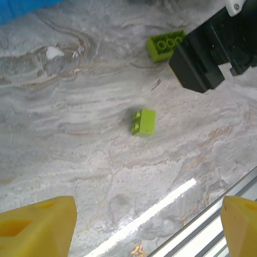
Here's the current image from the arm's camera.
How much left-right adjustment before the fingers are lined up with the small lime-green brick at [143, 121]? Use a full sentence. The off-center distance of the small lime-green brick at [143, 121] from the gripper centerline is 6 millimetres to the left.
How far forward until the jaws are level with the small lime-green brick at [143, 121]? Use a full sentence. The small lime-green brick at [143, 121] lies ahead of the gripper tips, along the gripper axis, by 175 millimetres.
